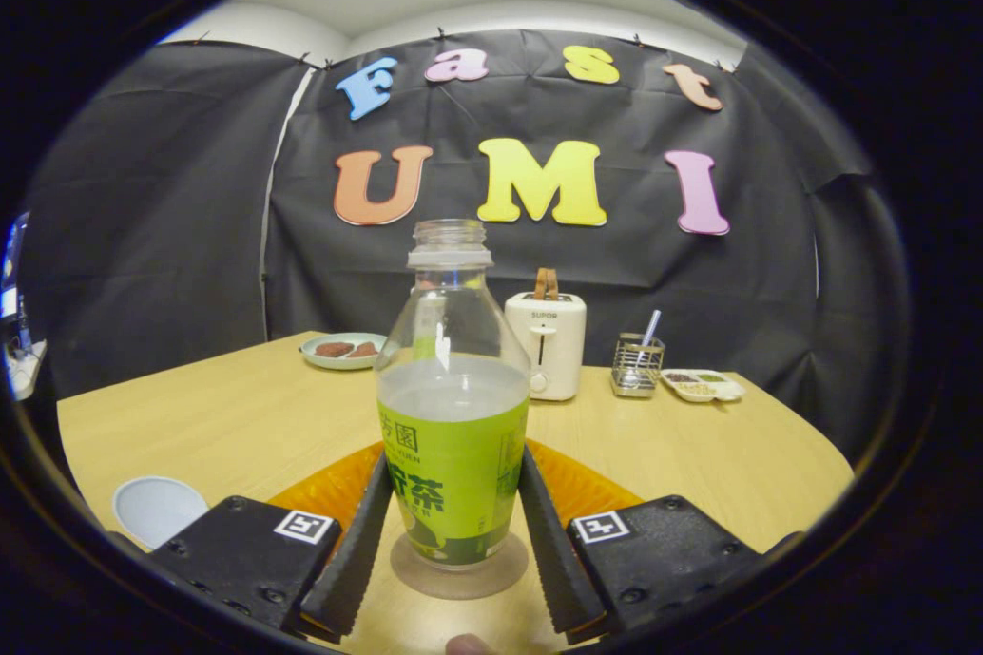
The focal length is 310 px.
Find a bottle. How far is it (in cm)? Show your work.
Location: (452, 366)
Edge pixels: (377, 394), (528, 394)
Size in the image = 528 - 377 = 151 px
Real size ~ 5.4 cm
Distance from the camera = focal length * real size / size in the image = 310 * 5.4 / 151 = 11.1 cm
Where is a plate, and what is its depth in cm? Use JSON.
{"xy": [351, 337], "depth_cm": 70.3}
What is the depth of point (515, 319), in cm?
42.6
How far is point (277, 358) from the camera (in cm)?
60.9
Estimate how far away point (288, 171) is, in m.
0.843
